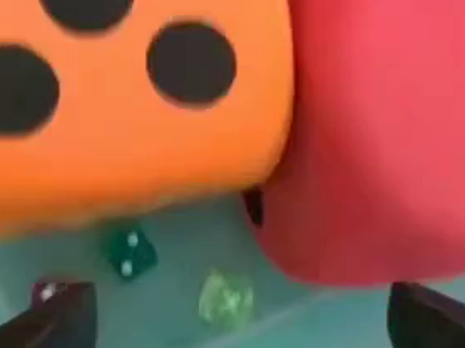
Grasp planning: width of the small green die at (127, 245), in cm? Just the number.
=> 1.4
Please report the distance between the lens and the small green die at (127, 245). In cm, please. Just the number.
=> 17.1
